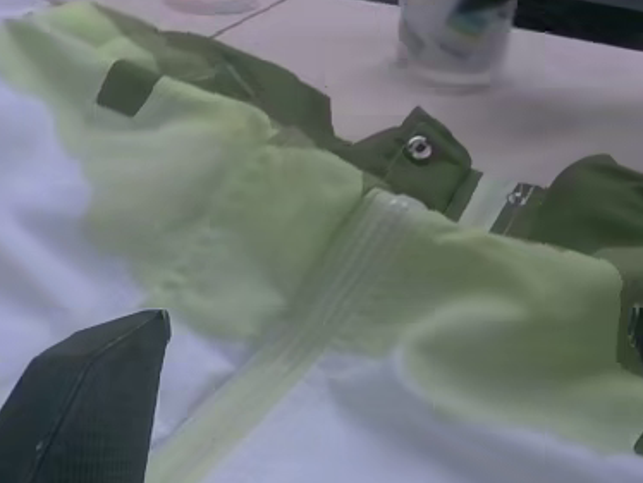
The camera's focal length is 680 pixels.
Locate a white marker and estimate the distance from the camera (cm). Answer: There isn't a white marker in this view.
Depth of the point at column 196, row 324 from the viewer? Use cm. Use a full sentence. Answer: From where the picture was taken, the point at column 196, row 324 is about 24.1 cm away.
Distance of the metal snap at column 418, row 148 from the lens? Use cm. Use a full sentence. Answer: Relative to the camera, the metal snap at column 418, row 148 sits at a depth of 35.8 cm.
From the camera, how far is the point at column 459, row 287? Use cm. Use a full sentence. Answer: The photo places the point at column 459, row 287 at a depth of 24.3 cm.
